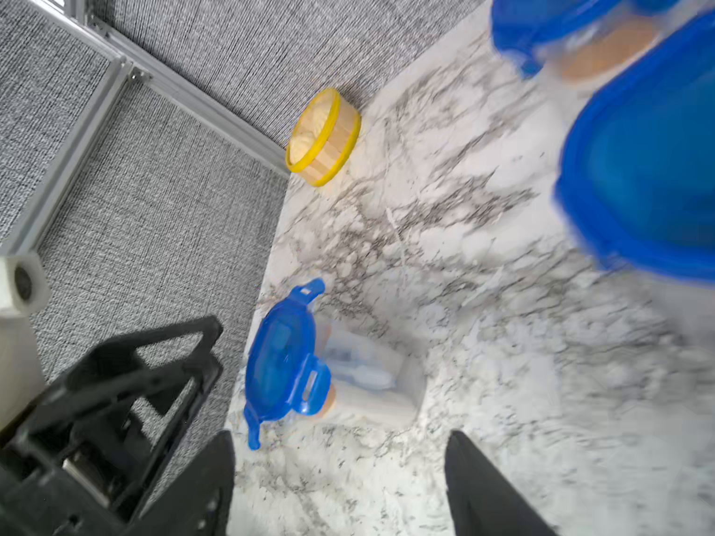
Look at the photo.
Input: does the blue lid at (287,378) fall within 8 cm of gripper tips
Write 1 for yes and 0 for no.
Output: 0
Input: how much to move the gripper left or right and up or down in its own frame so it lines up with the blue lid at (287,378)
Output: left by 3.6 cm, down by 6.3 cm
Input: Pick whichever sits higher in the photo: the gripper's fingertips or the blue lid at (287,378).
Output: the blue lid at (287,378)
